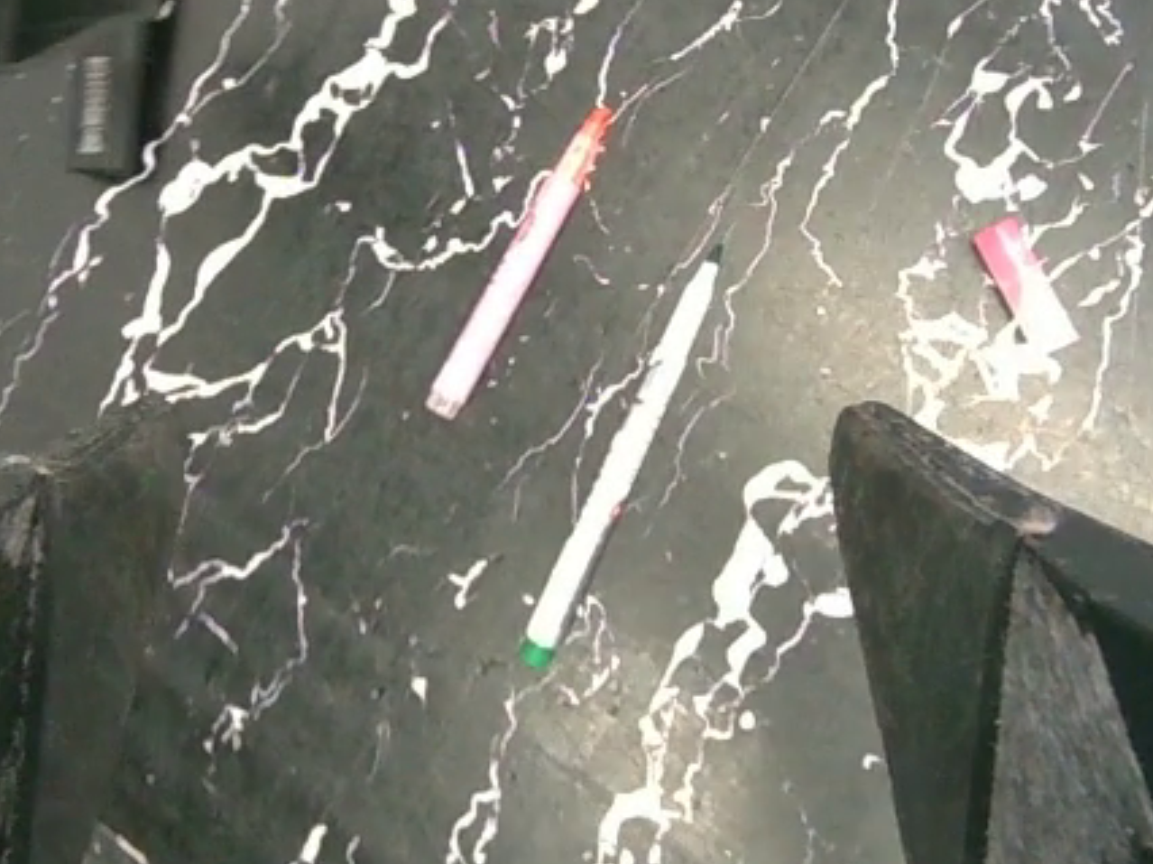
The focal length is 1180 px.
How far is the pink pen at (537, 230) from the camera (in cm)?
36.0
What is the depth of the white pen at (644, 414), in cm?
34.5
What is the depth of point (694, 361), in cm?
35.3
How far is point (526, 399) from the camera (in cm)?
36.1
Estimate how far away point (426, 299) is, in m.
0.372
